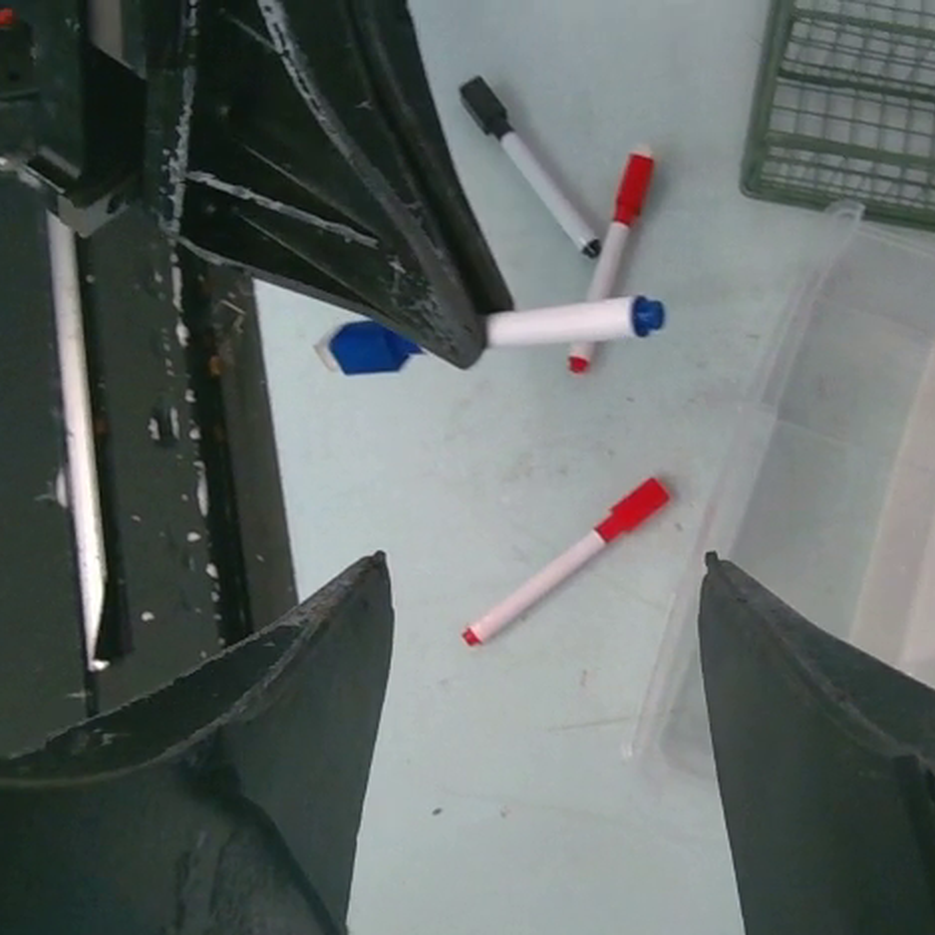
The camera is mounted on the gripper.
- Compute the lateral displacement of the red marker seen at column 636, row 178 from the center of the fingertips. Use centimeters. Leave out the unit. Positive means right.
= 4.0
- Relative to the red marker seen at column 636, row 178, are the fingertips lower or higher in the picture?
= lower
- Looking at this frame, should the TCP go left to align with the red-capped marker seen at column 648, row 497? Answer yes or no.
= no
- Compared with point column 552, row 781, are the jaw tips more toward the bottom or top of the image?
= top
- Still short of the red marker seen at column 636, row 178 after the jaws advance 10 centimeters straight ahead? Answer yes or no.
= yes
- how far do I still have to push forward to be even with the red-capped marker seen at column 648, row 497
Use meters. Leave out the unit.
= 0.142
